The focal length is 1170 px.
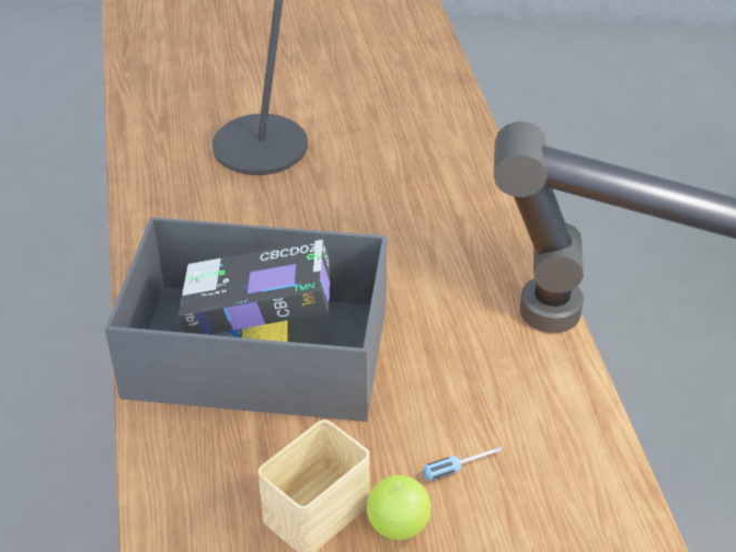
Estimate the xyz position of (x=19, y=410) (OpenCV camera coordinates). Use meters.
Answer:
(-0.739, 0.284, 2.501)

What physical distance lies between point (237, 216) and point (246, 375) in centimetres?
37.2

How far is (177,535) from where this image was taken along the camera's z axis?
127.6 cm

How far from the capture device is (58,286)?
2.783m

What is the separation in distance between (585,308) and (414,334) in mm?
1304

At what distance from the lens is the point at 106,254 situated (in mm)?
2866

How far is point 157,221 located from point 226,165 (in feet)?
0.937

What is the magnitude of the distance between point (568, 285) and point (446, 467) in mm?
287

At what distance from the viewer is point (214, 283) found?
140.2 cm

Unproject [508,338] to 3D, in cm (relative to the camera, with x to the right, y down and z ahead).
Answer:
(17.9, 8.0, 149.2)

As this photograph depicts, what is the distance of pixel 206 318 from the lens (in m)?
1.373

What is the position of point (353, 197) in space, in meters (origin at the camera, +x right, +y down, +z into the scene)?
(-0.021, -0.114, 1.703)

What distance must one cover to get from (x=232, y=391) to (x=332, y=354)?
0.144 meters

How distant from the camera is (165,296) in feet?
5.076

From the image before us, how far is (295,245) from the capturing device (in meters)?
1.421

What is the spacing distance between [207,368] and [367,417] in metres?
0.197

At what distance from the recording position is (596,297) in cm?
275.1

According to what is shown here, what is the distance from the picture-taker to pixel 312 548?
1.250 m
